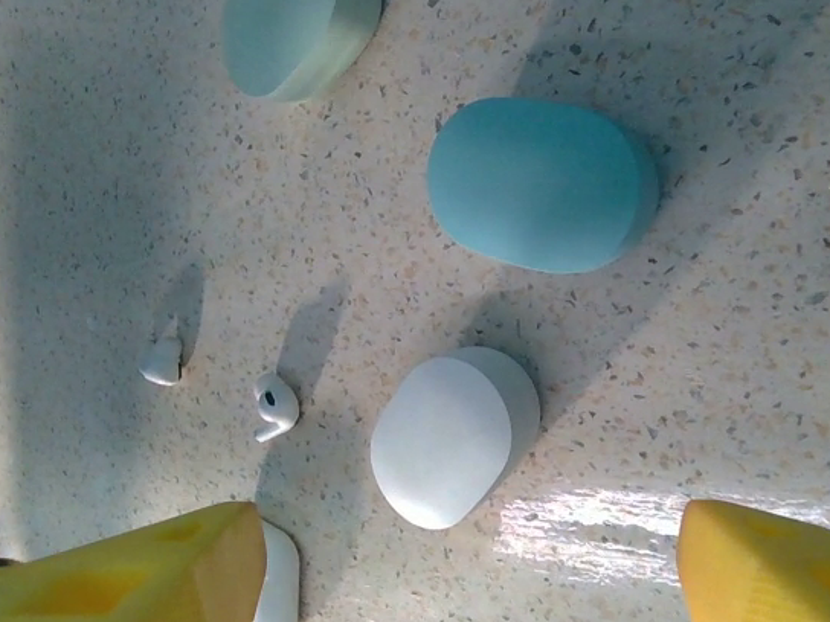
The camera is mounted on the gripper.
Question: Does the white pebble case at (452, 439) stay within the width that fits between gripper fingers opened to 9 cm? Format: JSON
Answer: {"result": true}

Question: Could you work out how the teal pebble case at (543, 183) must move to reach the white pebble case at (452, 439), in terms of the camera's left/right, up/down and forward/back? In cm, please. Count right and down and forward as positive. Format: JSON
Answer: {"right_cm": -2.2, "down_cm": 6.7, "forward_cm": 2.6}

